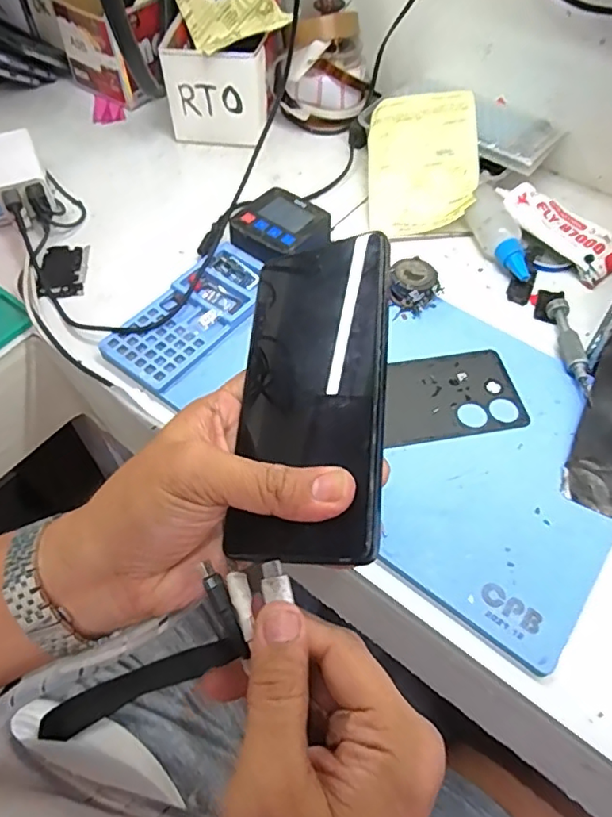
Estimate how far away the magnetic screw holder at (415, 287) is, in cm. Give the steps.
Edge pixels: (415, 256), (415, 317)
True size ≈ 5.1 cm
Apparent size = 317 - 256 = 61 px
Focal length ≈ 550 px
Distance from the camera = focal length × true size / apparent size = 550 × 5.1 / 61 = 46.0 cm
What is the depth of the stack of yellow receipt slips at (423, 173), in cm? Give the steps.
Edge pixels: (424, 93), (424, 233)
True size ≈ 13.6 cm
Apparent size = 233 - 93 = 140 px
Distance from the camera = focal length × true size / apparent size = 550 × 13.6 / 140 = 53.4 cm
